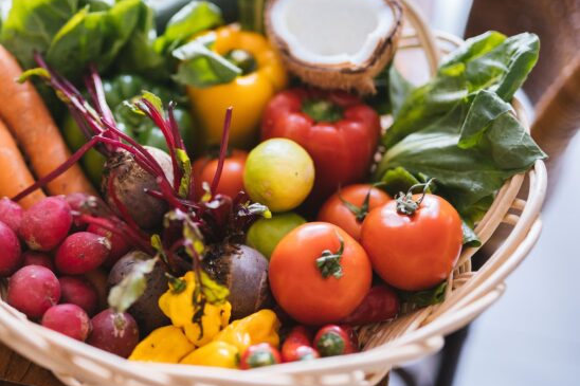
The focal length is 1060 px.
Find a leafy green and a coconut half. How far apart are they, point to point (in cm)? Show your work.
Leafy green: at (467, 123), depth ≈ 70.2 cm
Coconut half: at (334, 32), depth ≈ 80.3 cm
Offset in the image plane ≈ 10.3 cm
Depth offset = 80.3 - 70.2 = 10.1 cm
Distance = √(offset in the image plane² + depth offset²) = √(10.3² + 10.1²) = 14.4 cm
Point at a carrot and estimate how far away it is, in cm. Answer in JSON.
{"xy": [23, 114], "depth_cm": 76.9}
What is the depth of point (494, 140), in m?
0.687
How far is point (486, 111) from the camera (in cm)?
69.3
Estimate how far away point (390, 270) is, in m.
0.667
